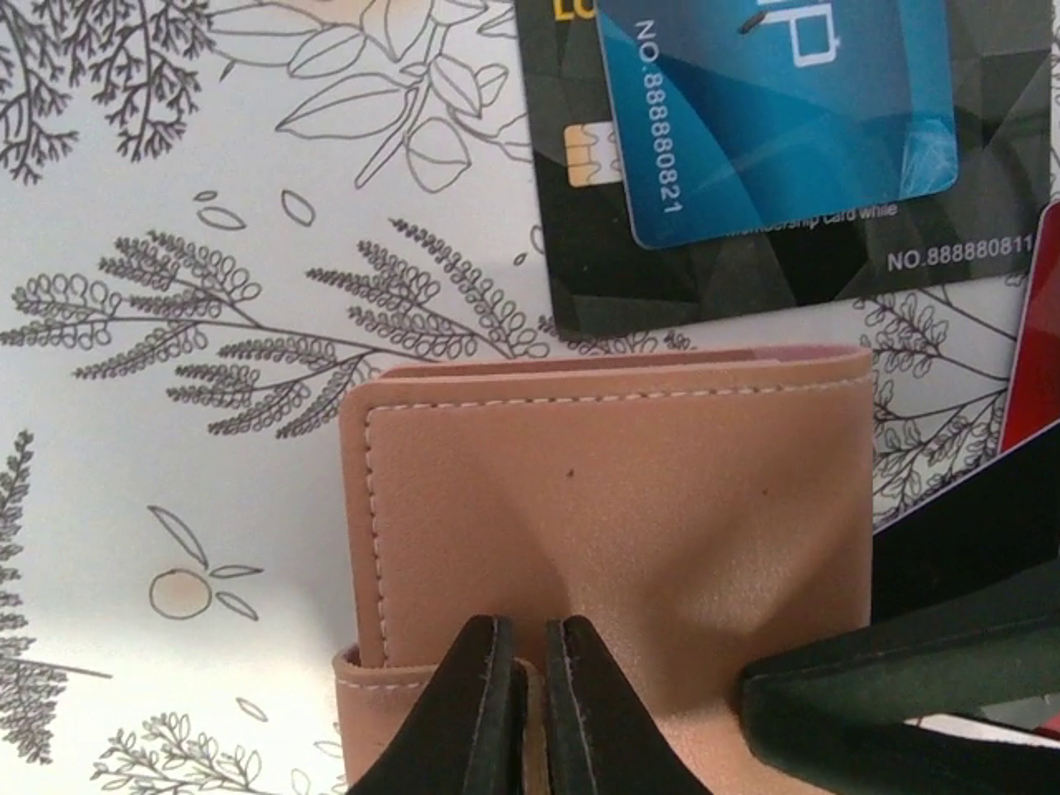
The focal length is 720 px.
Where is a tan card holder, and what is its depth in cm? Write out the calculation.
Pixel: (630, 489)
Edges: (351, 563), (870, 571)
Size in pixels = √((870 − 351)² + (571 − 563)²) = 519 px
True size ≈ 7.4 cm
Depth = focal length × true size / size in pixels = 720 × 7.4 / 519 = 10.3 cm
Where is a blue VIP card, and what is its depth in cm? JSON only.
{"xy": [785, 95], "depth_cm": 10.6}
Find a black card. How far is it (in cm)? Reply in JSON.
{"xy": [946, 239], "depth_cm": 11.5}
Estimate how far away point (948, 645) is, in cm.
8.8
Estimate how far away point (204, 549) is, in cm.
10.4
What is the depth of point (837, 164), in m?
0.109
